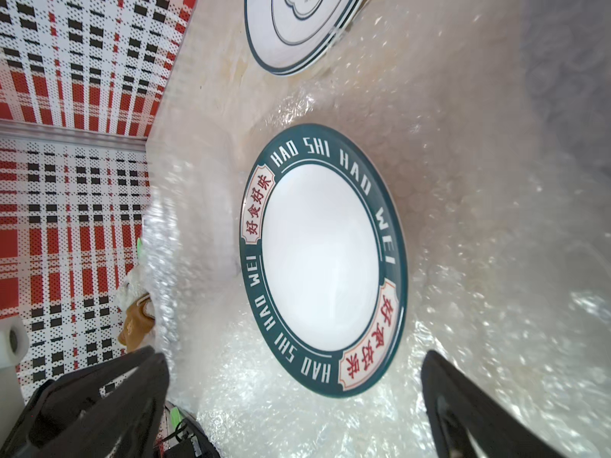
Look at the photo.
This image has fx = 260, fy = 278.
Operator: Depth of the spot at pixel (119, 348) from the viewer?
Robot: That's 28 inches.
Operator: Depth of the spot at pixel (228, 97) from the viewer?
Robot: That's 14 inches.
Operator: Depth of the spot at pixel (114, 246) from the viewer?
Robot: That's 29 inches.
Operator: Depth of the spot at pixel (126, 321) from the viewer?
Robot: That's 25 inches.
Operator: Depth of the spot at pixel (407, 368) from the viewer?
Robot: That's 7 inches.
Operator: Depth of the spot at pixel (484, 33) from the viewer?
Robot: That's 6 inches.
